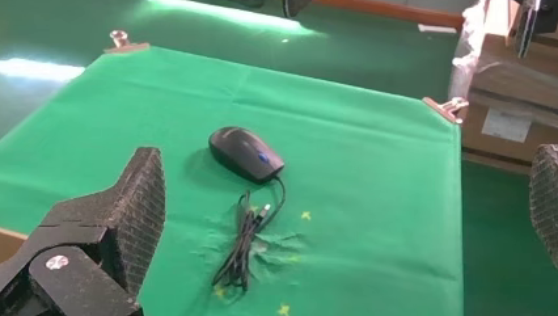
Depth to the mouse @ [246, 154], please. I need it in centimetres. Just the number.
71.8
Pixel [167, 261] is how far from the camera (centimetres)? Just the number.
59.9
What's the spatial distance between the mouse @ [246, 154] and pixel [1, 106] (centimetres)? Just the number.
178.1
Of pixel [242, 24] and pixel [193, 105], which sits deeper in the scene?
pixel [242, 24]
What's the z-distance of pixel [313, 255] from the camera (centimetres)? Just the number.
61.5
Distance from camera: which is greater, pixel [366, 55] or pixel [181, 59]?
pixel [366, 55]
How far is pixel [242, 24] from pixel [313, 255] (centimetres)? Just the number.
239.4
